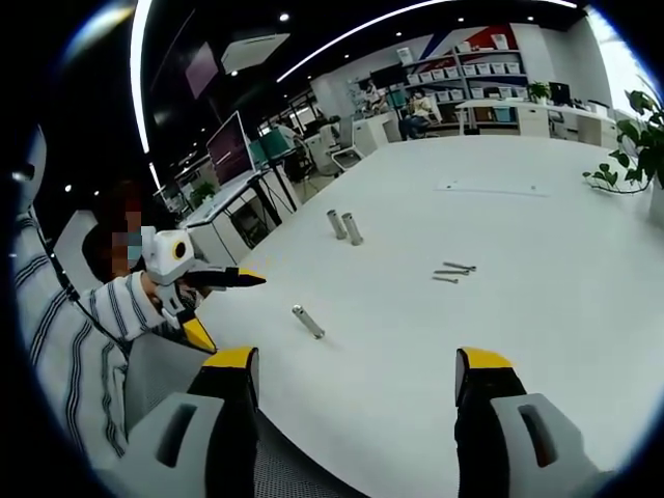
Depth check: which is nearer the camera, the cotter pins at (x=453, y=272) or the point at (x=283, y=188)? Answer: The cotter pins at (x=453, y=272).
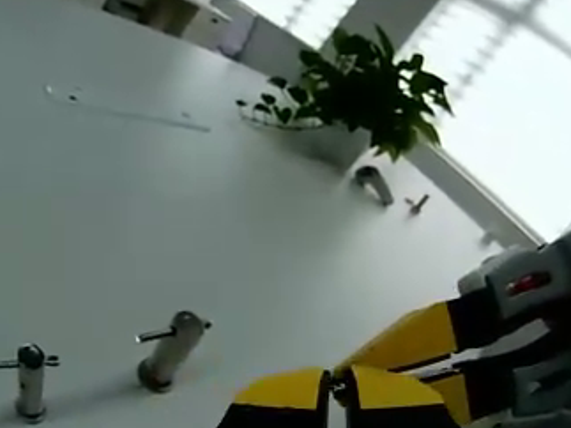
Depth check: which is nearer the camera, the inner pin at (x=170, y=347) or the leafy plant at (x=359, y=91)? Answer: The inner pin.
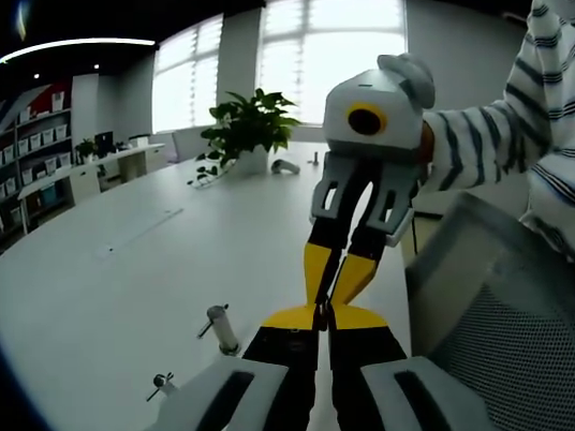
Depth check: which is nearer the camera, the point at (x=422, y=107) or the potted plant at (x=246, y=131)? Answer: The point at (x=422, y=107).
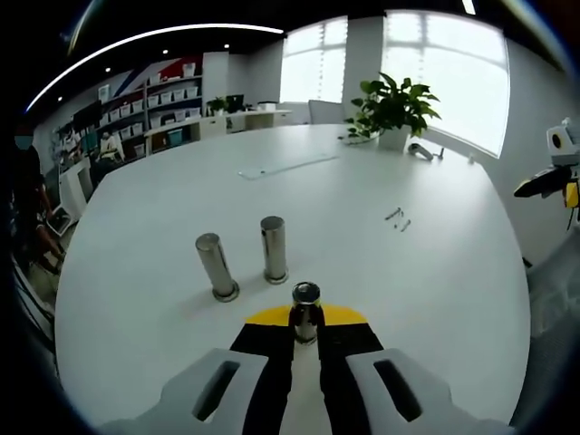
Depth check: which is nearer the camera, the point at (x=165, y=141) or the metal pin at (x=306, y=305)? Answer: The metal pin at (x=306, y=305).
